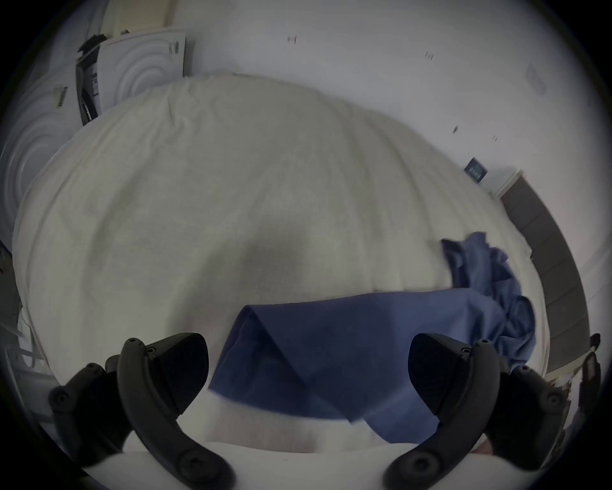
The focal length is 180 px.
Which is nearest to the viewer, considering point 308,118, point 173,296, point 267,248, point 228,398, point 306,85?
point 228,398

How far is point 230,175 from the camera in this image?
0.548 ft

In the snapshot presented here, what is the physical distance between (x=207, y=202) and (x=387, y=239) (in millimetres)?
181

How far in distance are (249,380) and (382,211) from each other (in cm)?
20.8

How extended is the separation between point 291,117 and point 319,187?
20.5 centimetres

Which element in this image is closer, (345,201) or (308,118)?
(345,201)

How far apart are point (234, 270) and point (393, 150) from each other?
1.343 ft

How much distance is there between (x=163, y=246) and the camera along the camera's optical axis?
0.11 metres

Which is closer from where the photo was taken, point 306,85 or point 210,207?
point 210,207

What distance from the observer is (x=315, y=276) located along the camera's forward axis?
13.8 cm

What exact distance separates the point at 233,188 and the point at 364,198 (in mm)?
146

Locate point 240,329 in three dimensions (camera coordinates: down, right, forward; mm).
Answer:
(51, -40, 99)

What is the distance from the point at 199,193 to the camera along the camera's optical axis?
146mm

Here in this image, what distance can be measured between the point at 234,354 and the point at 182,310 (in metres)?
0.05

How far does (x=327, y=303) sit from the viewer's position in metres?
0.12

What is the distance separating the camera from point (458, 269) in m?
0.18

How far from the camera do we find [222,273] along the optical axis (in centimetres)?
11.9

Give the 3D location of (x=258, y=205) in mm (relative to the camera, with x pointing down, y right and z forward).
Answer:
(-36, -43, 157)

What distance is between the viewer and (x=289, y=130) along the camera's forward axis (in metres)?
0.25

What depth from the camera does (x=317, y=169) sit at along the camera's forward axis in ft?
0.68

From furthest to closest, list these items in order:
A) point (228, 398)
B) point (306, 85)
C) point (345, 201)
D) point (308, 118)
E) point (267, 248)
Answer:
point (306, 85) → point (308, 118) → point (345, 201) → point (267, 248) → point (228, 398)

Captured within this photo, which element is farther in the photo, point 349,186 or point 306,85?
point 306,85

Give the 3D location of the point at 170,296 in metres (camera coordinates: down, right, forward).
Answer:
(0.035, -0.093, 0.099)
